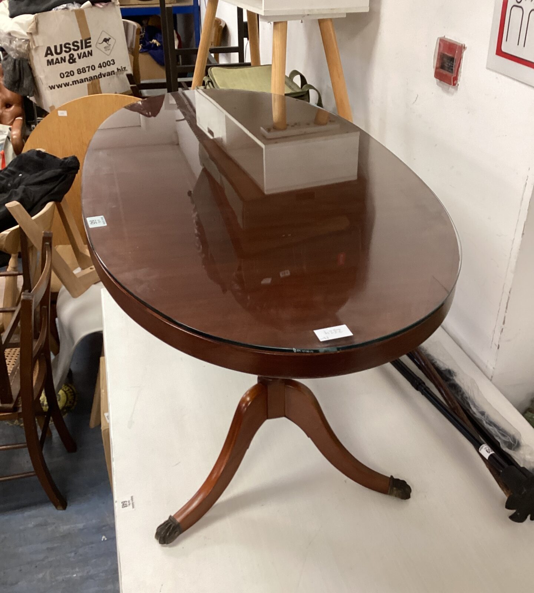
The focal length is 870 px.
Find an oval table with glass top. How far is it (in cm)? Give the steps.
Location: (267, 257)
Opposite edges: (128, 107), (409, 495)
Apparent size = sqrt((409 - 128)**2 + (495 - 107)**2) = 479 px
Actual size ~ 83.1 cm
Depth = focal length * actual size / apparent size = 870 * 83.1 / 479 = 150.9 cm
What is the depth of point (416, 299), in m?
1.348
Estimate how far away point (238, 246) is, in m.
1.450
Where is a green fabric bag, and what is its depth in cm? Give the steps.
Location: (257, 81)
Opposite edges: (207, 73), (318, 90)
Apparent size = sqrt((318 - 207)**2 + (90 - 73)**2) = 112 px
Actual size ~ 33.3 cm
Depth = focal length * actual size / apparent size = 870 * 33.3 / 112 = 258.7 cm
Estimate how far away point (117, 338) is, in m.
2.066
